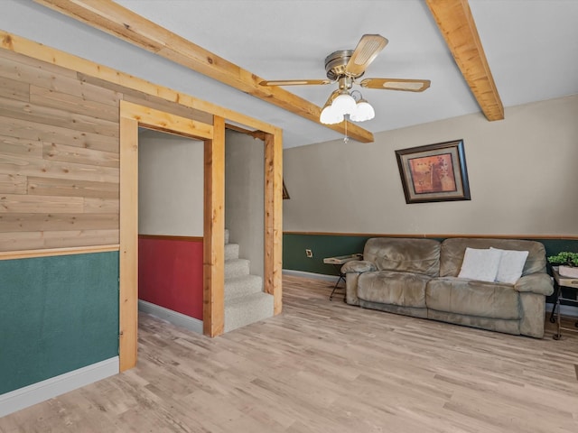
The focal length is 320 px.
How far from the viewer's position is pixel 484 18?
6.62ft

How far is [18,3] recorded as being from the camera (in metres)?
1.78

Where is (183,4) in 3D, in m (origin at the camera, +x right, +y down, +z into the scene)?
(-0.59, -1.20, 1.83)

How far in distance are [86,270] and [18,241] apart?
1.51ft

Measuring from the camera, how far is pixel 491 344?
3139 mm

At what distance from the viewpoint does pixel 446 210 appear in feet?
15.0

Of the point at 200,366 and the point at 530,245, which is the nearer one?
the point at 200,366

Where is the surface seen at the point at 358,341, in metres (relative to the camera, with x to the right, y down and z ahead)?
(0.69, 1.25, 3.23)

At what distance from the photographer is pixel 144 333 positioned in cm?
346

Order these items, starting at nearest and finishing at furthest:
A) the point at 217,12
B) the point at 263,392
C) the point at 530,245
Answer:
1. the point at 217,12
2. the point at 263,392
3. the point at 530,245

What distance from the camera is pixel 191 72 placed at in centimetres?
261

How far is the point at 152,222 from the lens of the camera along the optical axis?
418cm

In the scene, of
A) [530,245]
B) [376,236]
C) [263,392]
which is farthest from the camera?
[376,236]

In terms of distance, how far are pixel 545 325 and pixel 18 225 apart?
5016mm

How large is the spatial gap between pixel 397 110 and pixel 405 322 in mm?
2454

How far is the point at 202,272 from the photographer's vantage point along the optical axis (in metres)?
3.46

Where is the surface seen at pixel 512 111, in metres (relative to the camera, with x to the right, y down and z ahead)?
(2.48, -1.17, 3.60)

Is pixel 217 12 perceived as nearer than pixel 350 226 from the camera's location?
Yes

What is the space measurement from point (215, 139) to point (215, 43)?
117 cm

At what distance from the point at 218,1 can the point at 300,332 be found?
301 cm

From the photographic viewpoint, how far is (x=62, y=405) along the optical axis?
214 centimetres

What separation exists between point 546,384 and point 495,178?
2443 mm

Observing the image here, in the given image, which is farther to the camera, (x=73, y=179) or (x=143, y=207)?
(x=143, y=207)
